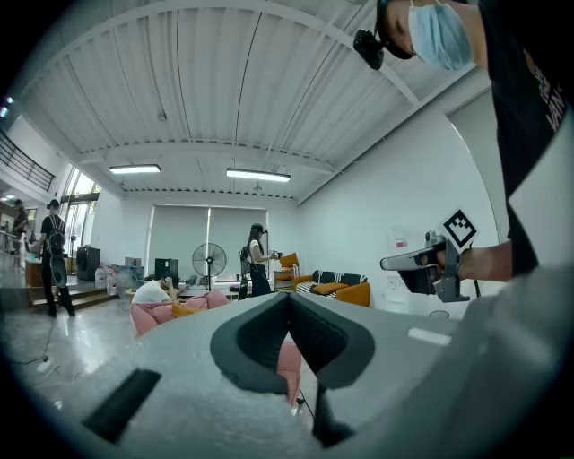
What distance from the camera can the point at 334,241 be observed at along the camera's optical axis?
3038 millimetres

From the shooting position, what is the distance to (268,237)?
416.3 cm

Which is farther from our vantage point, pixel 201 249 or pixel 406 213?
pixel 201 249

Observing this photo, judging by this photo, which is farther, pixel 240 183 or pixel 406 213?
pixel 240 183

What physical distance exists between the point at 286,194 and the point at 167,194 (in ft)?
12.070

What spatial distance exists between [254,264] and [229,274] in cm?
220.3

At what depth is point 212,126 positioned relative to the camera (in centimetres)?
160.3

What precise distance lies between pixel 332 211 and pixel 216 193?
332.3 centimetres

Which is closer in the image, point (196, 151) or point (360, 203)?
point (196, 151)

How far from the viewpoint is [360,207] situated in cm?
236.6

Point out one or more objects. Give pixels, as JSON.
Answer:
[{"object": "pink chair", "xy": [289, 362]}]

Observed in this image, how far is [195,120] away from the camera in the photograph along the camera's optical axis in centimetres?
142.4

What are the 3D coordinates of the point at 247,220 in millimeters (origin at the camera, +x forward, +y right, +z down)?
(4122, -1246, -171)

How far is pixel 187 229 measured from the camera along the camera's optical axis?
3.411m

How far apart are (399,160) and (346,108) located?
1.082 metres

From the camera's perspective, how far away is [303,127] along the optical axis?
1.825 metres

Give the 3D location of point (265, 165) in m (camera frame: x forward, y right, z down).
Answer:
(2.697, -0.465, -1.290)

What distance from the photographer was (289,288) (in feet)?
11.772
